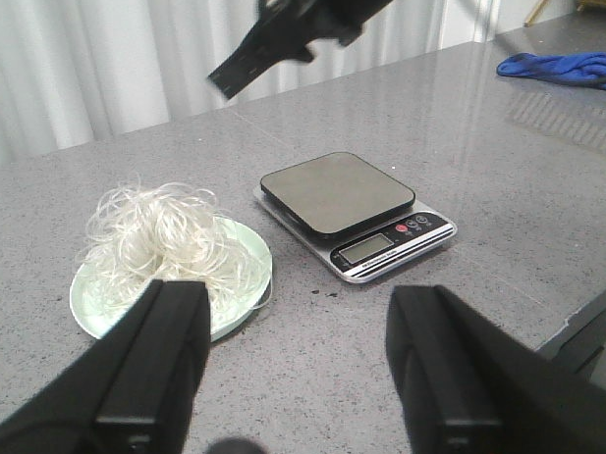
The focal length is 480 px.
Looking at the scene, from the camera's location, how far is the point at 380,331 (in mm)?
419

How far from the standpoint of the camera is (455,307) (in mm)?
99

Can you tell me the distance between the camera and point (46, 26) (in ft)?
2.084

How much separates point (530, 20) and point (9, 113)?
1.292m

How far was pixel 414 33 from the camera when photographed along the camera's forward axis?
1.073 metres

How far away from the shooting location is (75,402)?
7.4cm

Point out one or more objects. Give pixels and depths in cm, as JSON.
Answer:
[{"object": "scale", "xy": [354, 207], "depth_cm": 51.0}, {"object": "blue cloth", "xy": [561, 67], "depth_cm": 93.8}]

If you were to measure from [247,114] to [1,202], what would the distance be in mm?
390

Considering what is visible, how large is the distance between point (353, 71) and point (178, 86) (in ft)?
1.265

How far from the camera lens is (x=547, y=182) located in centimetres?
61.0

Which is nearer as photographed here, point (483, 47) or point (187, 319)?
point (187, 319)

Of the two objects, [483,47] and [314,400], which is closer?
[314,400]

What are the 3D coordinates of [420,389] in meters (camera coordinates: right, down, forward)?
(0.021, 0.029, 0.089)

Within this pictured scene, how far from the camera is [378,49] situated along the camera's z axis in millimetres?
1024

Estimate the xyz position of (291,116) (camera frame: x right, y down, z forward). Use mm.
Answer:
(-20, -188, 809)

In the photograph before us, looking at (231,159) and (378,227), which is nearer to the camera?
(378,227)

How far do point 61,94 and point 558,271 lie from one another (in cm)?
67.3

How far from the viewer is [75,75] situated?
27.39 inches
